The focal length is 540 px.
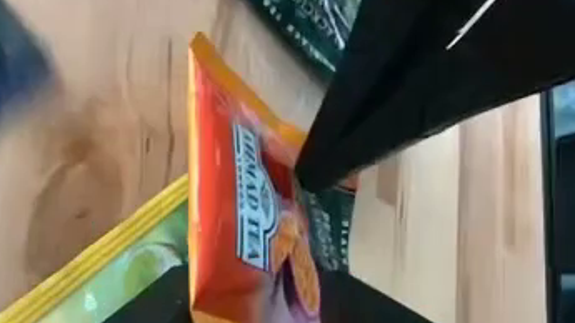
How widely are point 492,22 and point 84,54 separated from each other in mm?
79

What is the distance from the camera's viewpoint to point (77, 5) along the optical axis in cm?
10.7

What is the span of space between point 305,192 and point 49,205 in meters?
0.07

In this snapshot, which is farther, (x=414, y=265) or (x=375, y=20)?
(x=414, y=265)

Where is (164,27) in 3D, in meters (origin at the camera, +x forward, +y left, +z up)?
(0.123, 0.028, 0.030)

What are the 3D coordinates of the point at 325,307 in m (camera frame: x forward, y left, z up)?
(0.100, -0.007, -0.027)

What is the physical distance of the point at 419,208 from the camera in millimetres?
197

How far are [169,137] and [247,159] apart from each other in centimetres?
1.8

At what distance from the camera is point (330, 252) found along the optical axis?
0.15 m

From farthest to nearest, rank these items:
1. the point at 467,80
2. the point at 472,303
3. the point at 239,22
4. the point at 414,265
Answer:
the point at 472,303 > the point at 414,265 > the point at 239,22 > the point at 467,80

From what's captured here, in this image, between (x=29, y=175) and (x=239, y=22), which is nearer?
(x=29, y=175)

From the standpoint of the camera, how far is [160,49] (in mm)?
121

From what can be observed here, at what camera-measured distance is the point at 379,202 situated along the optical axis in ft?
0.58

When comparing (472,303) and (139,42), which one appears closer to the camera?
(139,42)

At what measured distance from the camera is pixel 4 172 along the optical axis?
0.09 meters

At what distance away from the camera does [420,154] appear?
205 mm

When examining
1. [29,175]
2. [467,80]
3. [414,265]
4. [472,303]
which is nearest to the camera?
[29,175]

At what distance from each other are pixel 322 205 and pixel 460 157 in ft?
0.34

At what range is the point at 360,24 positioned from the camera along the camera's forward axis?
0.13 metres

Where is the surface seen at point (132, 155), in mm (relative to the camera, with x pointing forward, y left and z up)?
(110, 32, 1)

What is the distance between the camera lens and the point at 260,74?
0.14 meters

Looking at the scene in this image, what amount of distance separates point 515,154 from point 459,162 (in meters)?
0.07

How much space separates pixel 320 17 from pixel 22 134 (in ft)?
0.32
